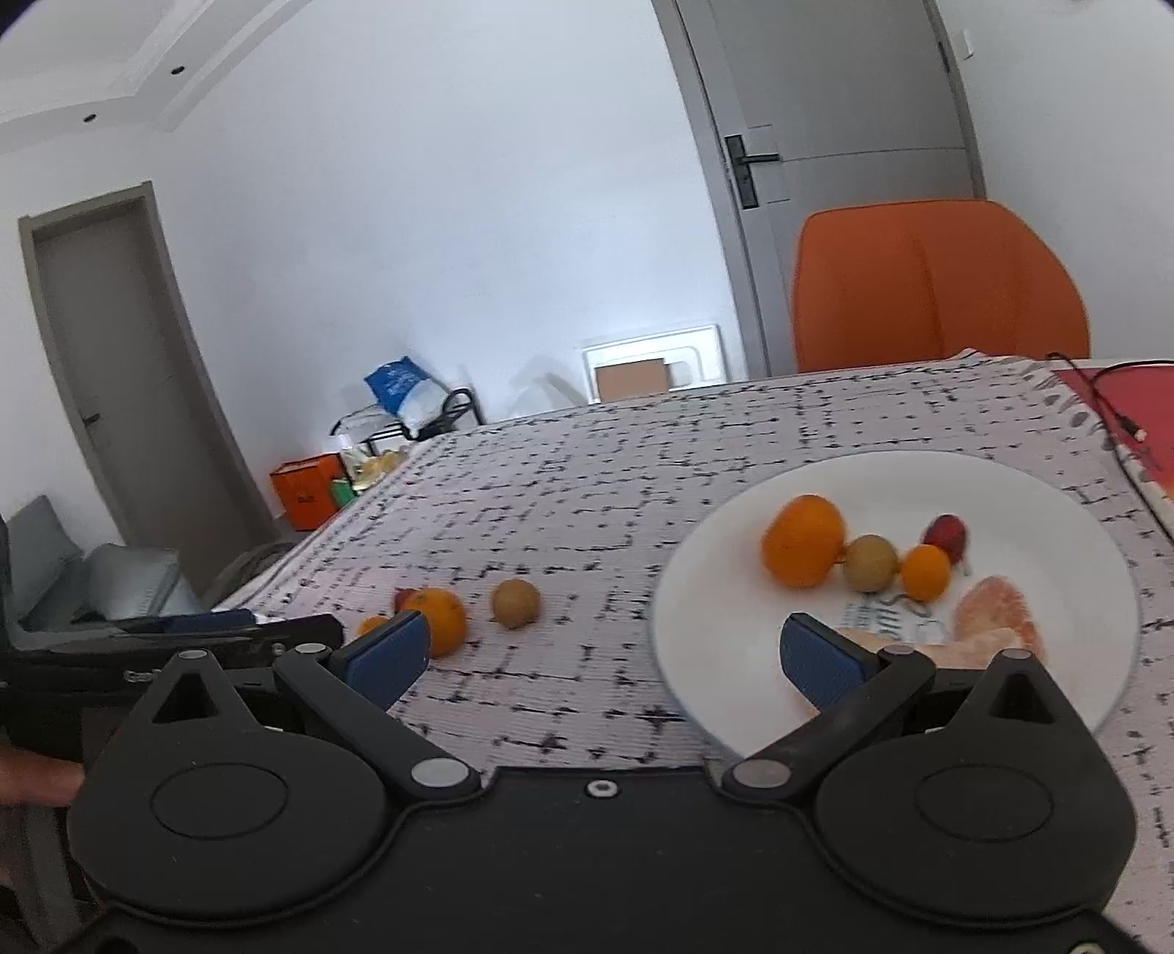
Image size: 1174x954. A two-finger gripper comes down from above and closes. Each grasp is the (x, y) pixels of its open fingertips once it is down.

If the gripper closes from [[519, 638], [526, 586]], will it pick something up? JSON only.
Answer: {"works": true}

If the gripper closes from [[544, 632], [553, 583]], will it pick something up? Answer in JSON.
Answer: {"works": false, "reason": "slips"}

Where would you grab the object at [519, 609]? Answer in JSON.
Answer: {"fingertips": [[486, 618], [552, 605]]}

